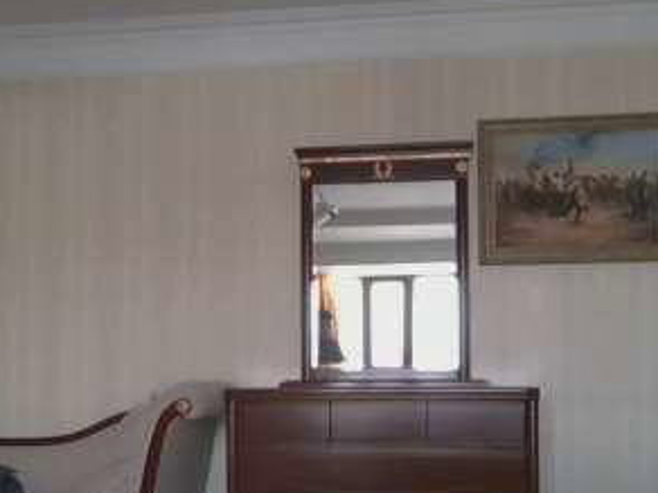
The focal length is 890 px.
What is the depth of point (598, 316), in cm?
346.4
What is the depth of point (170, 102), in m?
3.716
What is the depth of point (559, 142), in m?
3.491
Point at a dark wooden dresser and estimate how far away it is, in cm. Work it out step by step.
Position in the image: (321, 453)
Edges: (229, 462), (538, 456)
Size in pixels = sqrt((538 - 229)**2 + (462 - 456)**2) = 309 px
Actual size ~ 109.0 cm
Distance from the camera = focal length * actual size / size in pixels = 890 * 109.0 / 309 = 313.9 cm
